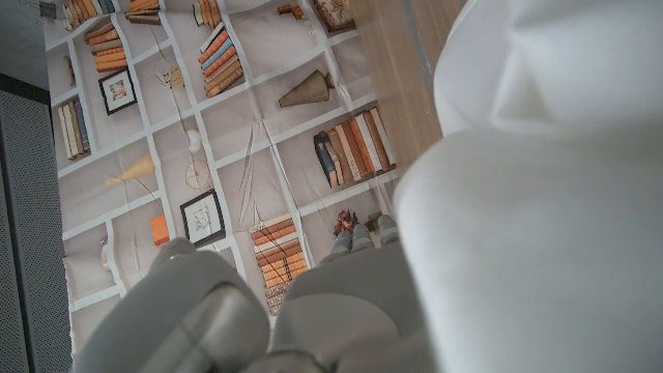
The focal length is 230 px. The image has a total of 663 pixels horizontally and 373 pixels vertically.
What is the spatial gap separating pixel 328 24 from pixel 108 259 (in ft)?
2.409

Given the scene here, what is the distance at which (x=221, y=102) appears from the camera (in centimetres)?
56.4

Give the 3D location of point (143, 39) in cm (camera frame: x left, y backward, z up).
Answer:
(49.3, -62.0, 37.8)

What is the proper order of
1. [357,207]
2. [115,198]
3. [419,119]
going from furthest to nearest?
1. [115,198]
2. [357,207]
3. [419,119]

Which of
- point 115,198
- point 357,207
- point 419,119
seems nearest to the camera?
point 419,119

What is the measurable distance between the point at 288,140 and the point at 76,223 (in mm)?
572

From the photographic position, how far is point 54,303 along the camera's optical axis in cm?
62.1

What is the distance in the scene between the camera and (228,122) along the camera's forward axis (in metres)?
0.555

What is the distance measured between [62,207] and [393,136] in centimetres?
82.9

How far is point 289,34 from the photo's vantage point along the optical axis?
55.2 cm

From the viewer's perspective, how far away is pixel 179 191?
1.807 ft

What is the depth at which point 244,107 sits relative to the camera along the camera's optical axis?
555 millimetres

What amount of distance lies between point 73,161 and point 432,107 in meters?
0.856

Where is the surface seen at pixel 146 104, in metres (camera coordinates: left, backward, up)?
(0.463, -0.594, 0.210)

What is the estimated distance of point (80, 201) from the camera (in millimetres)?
585

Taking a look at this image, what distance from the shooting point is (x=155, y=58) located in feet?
1.990

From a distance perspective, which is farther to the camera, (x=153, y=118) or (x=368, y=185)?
(x=153, y=118)

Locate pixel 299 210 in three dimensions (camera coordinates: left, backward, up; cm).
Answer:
(5.9, -50.7, -3.7)

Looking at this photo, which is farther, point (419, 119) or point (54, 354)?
point (54, 354)

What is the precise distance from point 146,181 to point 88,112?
0.265 meters

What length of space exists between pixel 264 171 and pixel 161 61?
0.404 metres

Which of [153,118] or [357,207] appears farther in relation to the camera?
[153,118]

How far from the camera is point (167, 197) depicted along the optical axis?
1.814 ft
